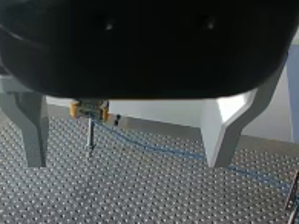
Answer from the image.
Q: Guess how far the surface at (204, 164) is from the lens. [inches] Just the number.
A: 36.5
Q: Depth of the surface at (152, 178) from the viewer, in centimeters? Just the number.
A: 86.2
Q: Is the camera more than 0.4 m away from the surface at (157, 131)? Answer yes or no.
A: yes
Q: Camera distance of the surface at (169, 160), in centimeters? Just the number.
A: 92.8
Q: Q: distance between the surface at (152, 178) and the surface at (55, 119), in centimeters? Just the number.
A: 29.0
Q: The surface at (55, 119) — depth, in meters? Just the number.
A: 1.024
